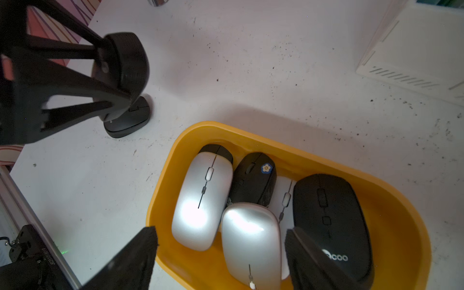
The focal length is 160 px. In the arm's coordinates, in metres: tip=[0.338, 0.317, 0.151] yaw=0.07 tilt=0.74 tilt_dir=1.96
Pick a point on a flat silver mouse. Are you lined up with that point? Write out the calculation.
Flat silver mouse: pixel (203, 201)
Where the gripper would land, going straight down: (245, 216)
Gap right in the image ≈ -0.050 m
Gap up in the image ≈ 0.012 m
Image right, in the arm's axes = (cos(yaw), sin(yaw)) = (cos(0.07), sin(0.07)) = (0.998, 0.070)
Image up, in the arm's axes = (-sin(yaw), cos(yaw)) = (-0.070, 0.998)
Move = gap right × image right + gap up × image up = -0.050 × (0.998, 0.070) + 0.012 × (-0.070, 0.998) = (-0.051, 0.008) m
New position = tip + move = (0.338, 0.317) + (-0.051, 0.008) = (0.287, 0.325) m
Distance to move = √((-0.051)² + 0.008²) = 0.052 m
Lined up (within 0.02 m)? 0.052 ≥ 0.02, so no
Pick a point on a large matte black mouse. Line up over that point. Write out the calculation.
Large matte black mouse: pixel (331, 218)
Where the gripper would land, going straight down: (245, 216)
Gap right in the image ≈ 0.077 m
Gap up in the image ≈ 0.002 m
Image right, in the arm's axes = (cos(yaw), sin(yaw)) = (cos(0.07), sin(0.07)) = (0.998, 0.070)
Image up, in the arm's axes = (-sin(yaw), cos(yaw)) = (-0.070, 0.998)
Move = gap right × image right + gap up × image up = 0.077 × (0.998, 0.070) + 0.002 × (-0.070, 0.998) = (0.077, 0.007) m
New position = tip + move = (0.338, 0.317) + (0.077, 0.007) = (0.415, 0.324) m
Distance to move = √(0.077² + 0.007²) = 0.077 m
Lined up before moving (within 0.02 m)? 0.077 ≥ 0.02, so no
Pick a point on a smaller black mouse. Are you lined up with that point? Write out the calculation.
Smaller black mouse: pixel (253, 180)
Where the gripper would land, going straight down: (245, 216)
Gap right in the image ≈ 0.006 m
Gap up in the image ≈ 0.034 m
Image right, in the arm's axes = (cos(yaw), sin(yaw)) = (cos(0.07), sin(0.07)) = (0.998, 0.070)
Image up, in the arm's axes = (-sin(yaw), cos(yaw)) = (-0.070, 0.998)
Move = gap right × image right + gap up × image up = 0.006 × (0.998, 0.070) + 0.034 × (-0.070, 0.998) = (0.004, 0.034) m
New position = tip + move = (0.338, 0.317) + (0.004, 0.034) = (0.342, 0.351) m
Distance to move = √(0.004² + 0.034²) = 0.034 m
Lined up (within 0.02 m)? 0.034 ≥ 0.02, so no
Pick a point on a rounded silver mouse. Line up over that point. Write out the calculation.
Rounded silver mouse: pixel (251, 238)
Where the gripper would land, going straight down: (245, 216)
Gap right in the image ≈ 0.005 m
Gap up in the image ≈ -0.018 m
Image right, in the arm's axes = (cos(yaw), sin(yaw)) = (cos(0.07), sin(0.07)) = (0.998, 0.070)
Image up, in the arm's axes = (-sin(yaw), cos(yaw)) = (-0.070, 0.998)
Move = gap right × image right + gap up × image up = 0.005 × (0.998, 0.070) + (-0.018) × (-0.070, 0.998) = (0.006, -0.018) m
New position = tip + move = (0.338, 0.317) + (0.006, -0.018) = (0.344, 0.299) m
Distance to move = √(0.006² + (-0.018)²) = 0.019 m
Lined up before moving (within 0.02 m)? 0.019 < 0.02, so yes
